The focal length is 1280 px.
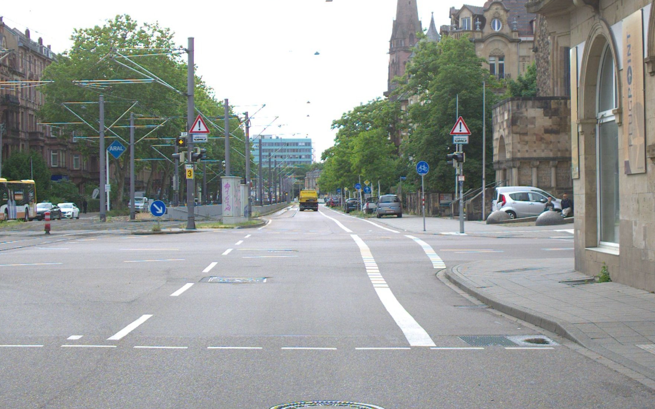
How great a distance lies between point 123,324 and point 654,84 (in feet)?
25.7

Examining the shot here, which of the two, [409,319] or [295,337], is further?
[409,319]

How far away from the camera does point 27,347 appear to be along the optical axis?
39.7 ft

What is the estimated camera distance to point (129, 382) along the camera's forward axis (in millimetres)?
9956

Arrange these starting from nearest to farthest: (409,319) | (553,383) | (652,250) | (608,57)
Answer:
(553,383)
(409,319)
(652,250)
(608,57)

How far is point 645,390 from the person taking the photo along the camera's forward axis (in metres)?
9.68

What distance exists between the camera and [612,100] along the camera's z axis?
2095 cm

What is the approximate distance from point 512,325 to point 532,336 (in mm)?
1452

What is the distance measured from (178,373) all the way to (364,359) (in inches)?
73.6

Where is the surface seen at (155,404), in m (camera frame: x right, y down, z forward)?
(-1.19, 1.37, 8.82)

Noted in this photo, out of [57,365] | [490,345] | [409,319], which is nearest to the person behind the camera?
[57,365]

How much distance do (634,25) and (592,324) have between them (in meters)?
6.10

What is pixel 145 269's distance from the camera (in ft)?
81.9

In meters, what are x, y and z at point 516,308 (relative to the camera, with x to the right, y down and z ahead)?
(2.51, 1.37, 17.00)

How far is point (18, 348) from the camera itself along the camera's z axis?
12.1 meters

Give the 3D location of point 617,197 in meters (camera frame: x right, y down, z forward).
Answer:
(4.77, -0.11, 21.01)

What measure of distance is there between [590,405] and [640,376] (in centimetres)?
163

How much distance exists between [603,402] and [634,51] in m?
10.1

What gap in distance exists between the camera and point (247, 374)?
1054 cm

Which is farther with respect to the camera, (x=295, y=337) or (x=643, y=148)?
(x=643, y=148)

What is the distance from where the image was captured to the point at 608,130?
68.9ft

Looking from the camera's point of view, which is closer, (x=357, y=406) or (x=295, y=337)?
(x=357, y=406)

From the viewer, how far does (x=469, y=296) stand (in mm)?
20104
